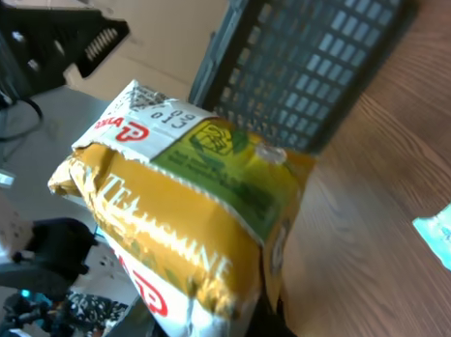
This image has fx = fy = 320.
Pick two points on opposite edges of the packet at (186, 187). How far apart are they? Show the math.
Physical size ~ 5.0 cm
Endpoints: (140, 293), (217, 118)
Apparent size = sqrt((217 - 140)**2 + (293 - 118)**2) = 191 px
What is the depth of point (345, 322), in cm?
42.5
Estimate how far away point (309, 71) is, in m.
0.543
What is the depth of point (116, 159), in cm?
7.9
